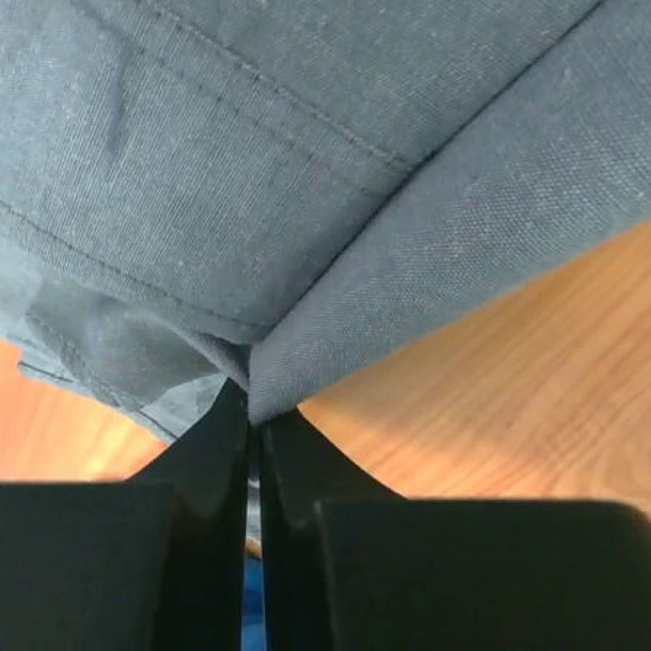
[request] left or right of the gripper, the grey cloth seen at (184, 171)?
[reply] left
